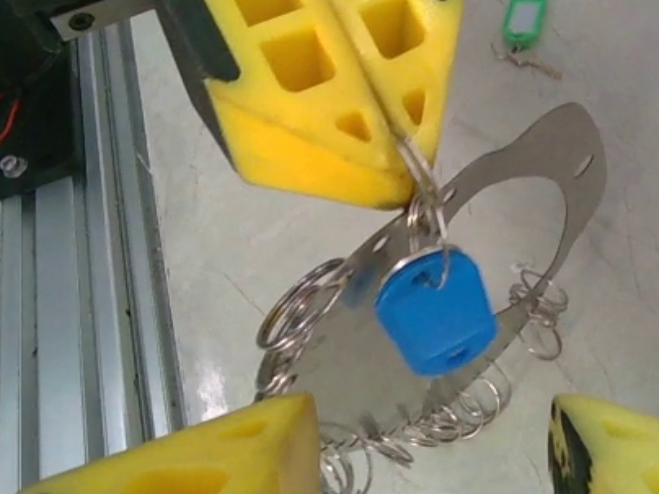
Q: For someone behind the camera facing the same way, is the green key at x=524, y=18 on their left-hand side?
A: no
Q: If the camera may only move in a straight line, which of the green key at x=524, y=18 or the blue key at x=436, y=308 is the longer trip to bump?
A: the green key
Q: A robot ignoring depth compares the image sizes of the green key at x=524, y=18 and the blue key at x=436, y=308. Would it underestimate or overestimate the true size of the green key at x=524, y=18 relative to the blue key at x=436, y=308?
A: underestimate
